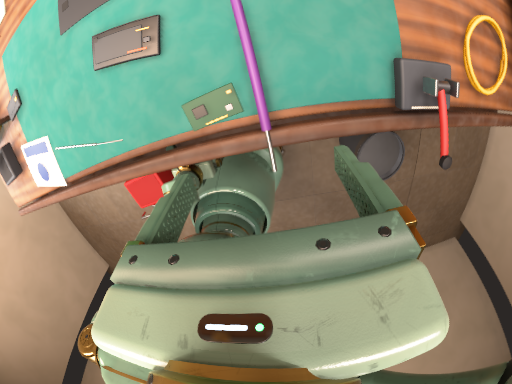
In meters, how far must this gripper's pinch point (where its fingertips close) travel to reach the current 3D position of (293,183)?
1.158

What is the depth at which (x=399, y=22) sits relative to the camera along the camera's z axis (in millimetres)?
198

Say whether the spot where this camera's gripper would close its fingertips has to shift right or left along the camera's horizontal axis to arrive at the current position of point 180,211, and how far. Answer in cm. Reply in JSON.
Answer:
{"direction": "left", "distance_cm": 5.5}

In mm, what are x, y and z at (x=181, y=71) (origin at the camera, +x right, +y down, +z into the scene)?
(-119, -192, 273)

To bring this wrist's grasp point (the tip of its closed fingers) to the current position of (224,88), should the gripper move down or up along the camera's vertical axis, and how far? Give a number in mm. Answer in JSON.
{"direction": "up", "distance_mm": 145}

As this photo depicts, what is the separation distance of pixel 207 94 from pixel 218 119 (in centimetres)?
4.6

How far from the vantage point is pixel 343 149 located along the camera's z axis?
5.09 inches

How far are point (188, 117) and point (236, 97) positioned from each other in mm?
89

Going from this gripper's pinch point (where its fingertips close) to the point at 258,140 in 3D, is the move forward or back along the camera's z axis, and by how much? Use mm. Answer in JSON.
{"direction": "forward", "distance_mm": 176}

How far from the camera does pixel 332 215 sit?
1432 millimetres

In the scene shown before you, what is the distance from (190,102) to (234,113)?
7.6 cm

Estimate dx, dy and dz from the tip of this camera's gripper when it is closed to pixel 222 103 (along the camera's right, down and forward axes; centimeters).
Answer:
(-5.7, -12.5, 15.1)

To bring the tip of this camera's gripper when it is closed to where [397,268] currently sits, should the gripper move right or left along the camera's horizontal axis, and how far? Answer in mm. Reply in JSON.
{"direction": "right", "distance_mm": 34}

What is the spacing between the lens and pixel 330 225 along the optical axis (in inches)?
2.49

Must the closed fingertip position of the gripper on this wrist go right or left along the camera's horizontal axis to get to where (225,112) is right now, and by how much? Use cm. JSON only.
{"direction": "left", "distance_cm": 5.3}

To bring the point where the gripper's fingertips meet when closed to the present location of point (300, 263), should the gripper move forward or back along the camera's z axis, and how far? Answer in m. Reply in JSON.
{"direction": "back", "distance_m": 0.097}

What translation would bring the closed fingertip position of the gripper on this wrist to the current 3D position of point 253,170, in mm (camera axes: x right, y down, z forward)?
(-13, -66, 625)

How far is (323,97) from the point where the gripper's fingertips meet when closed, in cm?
22.1

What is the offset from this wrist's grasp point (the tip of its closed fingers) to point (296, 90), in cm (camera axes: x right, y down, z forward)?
(5.9, -14.2, 13.7)

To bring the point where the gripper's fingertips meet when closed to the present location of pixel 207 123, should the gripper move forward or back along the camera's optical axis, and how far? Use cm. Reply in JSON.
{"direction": "forward", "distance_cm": 17.0}
